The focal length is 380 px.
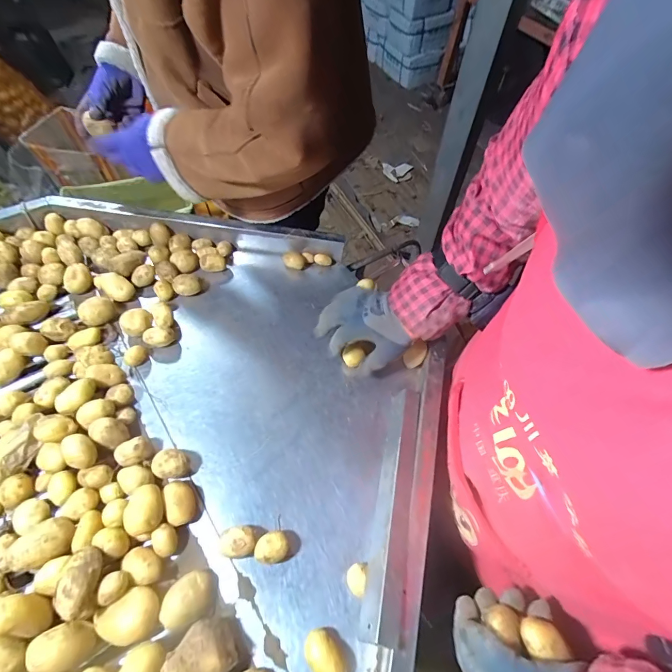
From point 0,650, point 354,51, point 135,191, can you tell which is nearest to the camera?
point 0,650

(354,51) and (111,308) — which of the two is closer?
(354,51)

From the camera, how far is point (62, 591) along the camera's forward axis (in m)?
0.387

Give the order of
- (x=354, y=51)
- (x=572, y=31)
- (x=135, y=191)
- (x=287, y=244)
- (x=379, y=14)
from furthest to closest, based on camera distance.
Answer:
(x=379, y=14) > (x=135, y=191) > (x=287, y=244) > (x=354, y=51) > (x=572, y=31)

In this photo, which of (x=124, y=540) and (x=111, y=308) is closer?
(x=124, y=540)

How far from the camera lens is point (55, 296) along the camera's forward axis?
65.8 centimetres

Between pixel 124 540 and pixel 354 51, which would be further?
pixel 354 51

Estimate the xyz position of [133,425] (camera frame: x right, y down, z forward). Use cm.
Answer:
(-28.1, 12.3, 53.2)

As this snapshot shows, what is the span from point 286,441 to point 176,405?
0.563 feet

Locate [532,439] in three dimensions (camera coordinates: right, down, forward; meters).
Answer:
(0.141, 0.074, 0.274)

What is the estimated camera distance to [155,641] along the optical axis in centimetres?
41.1

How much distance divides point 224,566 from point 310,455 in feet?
0.550

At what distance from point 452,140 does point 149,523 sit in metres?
1.150

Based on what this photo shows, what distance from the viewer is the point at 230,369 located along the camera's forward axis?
0.610 metres

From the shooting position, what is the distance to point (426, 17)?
202.0cm

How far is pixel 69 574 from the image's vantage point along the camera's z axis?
38.9cm

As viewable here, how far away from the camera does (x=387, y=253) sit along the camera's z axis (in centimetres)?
81.6

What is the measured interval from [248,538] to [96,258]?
535 millimetres

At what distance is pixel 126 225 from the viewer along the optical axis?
29.22 inches

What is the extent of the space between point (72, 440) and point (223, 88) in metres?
0.496

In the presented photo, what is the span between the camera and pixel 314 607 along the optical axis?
446 mm

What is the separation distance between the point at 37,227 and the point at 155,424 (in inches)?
19.15

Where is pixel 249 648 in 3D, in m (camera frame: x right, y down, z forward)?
(-0.095, 0.343, 0.421)
